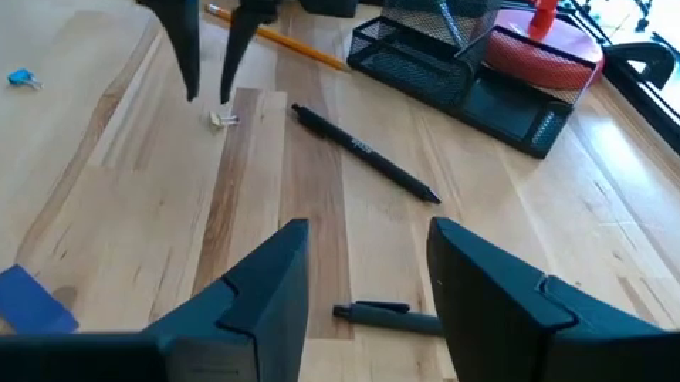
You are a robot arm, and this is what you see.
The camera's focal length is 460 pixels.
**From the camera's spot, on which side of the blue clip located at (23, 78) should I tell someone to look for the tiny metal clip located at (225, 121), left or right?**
Right.

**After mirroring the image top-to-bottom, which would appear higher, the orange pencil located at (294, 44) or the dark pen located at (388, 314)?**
The dark pen.

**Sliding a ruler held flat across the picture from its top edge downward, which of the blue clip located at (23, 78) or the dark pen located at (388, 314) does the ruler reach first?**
The blue clip.

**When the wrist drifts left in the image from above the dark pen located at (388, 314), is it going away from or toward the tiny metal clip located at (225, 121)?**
Toward.

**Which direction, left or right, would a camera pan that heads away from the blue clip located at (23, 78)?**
Right.

